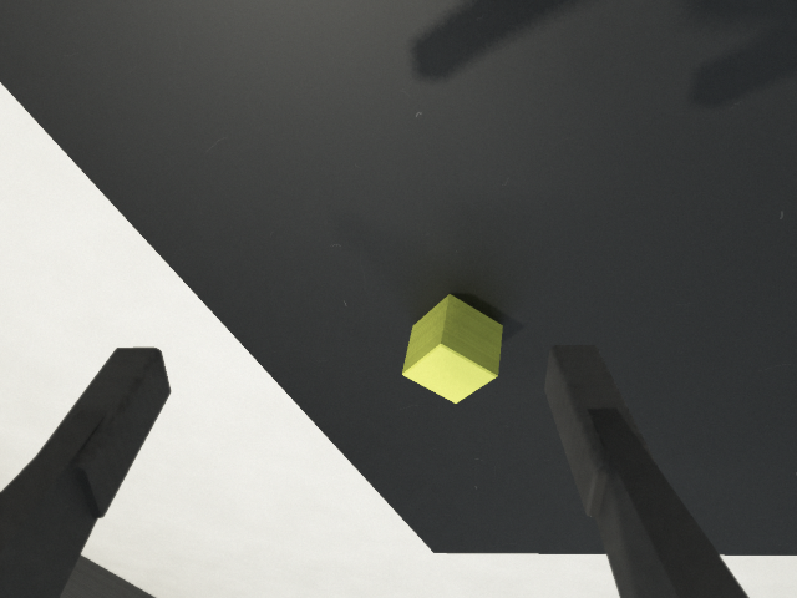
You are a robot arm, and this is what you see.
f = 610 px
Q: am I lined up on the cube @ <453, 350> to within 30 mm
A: No.
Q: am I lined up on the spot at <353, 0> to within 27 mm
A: No.
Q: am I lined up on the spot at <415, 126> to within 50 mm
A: Yes.
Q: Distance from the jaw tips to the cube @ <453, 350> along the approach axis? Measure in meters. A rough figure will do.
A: Approximately 0.11 m.
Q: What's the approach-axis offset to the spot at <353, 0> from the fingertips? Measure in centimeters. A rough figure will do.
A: Approximately 10 cm.
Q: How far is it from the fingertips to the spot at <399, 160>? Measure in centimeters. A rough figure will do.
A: Approximately 12 cm.
